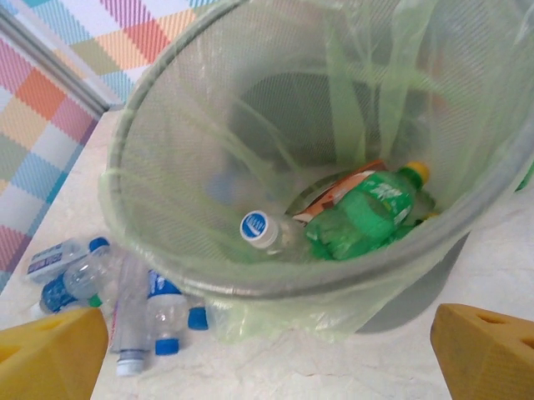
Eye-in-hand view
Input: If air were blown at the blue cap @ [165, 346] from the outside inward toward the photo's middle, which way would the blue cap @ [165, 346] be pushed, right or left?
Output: right
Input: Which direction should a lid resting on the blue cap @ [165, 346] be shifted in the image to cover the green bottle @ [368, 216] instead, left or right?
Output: right
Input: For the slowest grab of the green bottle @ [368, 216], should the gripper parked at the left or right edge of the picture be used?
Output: left
